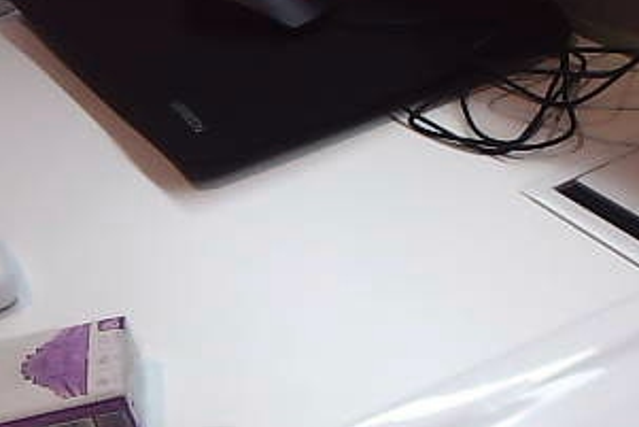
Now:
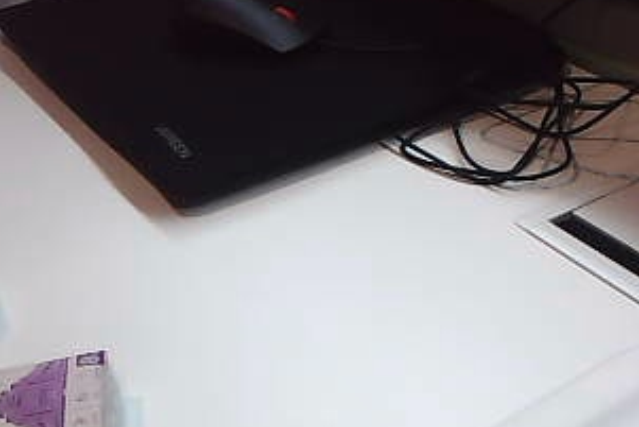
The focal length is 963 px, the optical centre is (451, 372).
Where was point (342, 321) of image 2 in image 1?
[352, 287]
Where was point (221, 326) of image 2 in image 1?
[236, 293]
